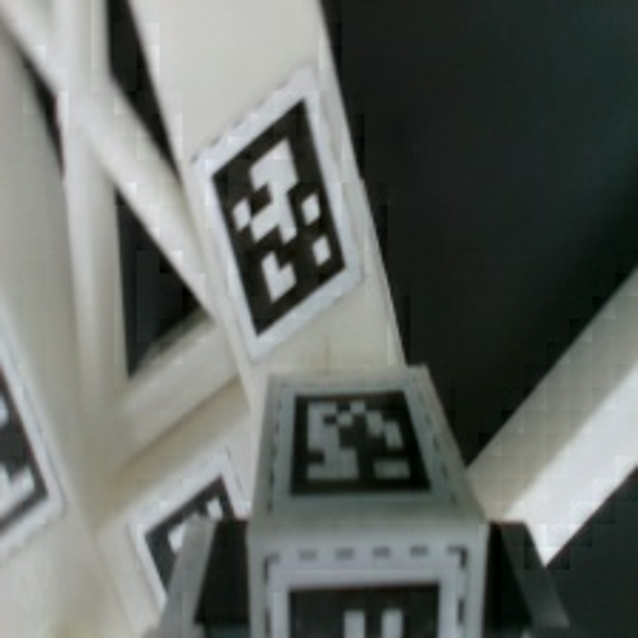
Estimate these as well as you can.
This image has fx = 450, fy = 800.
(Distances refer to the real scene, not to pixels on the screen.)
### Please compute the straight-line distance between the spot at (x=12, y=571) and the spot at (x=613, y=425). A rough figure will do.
19 centimetres

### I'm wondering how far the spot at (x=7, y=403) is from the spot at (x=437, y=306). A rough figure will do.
15 centimetres

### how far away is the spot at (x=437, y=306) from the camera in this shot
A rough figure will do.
19 centimetres

